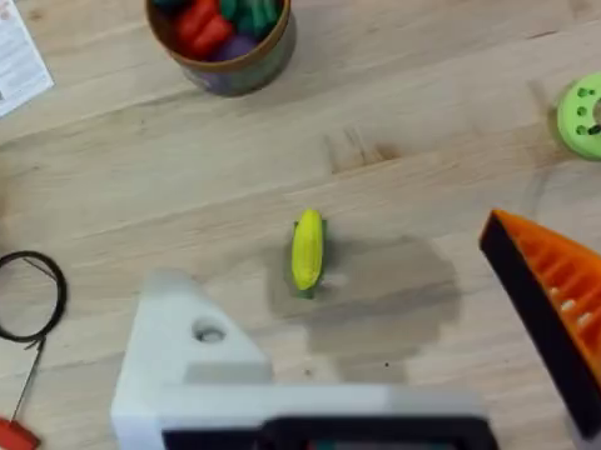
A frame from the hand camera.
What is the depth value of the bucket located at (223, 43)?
19.6 in
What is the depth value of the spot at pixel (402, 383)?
18.6 in
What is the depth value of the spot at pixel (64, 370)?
19.3 in
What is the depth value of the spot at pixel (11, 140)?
22.3 in
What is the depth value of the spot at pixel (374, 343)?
19.0 in
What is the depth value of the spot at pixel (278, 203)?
20.5 in
